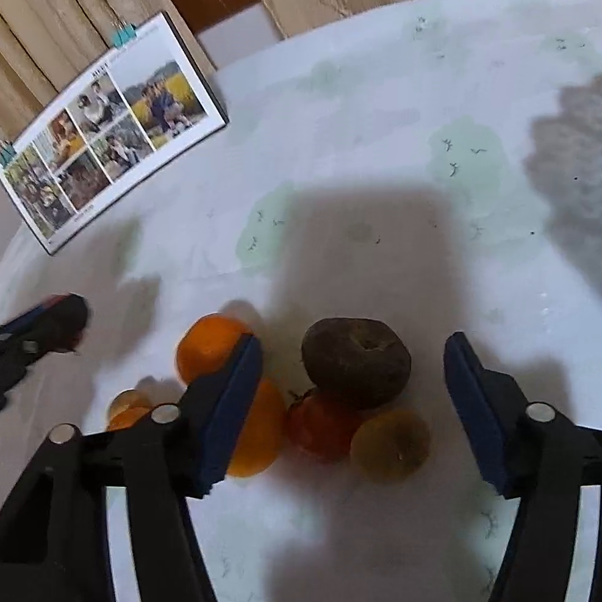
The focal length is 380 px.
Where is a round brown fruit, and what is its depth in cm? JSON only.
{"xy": [358, 362], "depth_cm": 12.1}
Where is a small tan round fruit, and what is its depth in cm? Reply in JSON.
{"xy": [392, 444], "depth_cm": 10.5}
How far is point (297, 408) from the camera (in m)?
0.12
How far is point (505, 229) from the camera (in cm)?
16.3
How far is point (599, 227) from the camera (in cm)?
14.2
